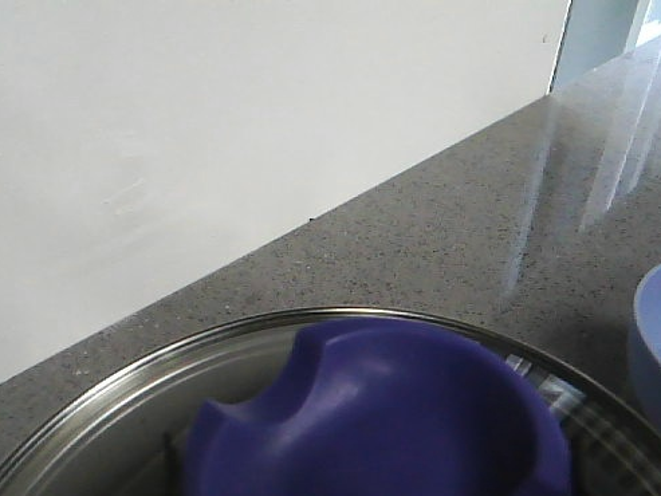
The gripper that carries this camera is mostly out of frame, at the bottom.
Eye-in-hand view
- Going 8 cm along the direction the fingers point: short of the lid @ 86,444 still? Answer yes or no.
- No.
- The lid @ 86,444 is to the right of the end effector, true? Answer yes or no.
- No.
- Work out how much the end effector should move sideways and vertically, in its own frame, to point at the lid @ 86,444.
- 7.3 cm left, 2.3 cm down.
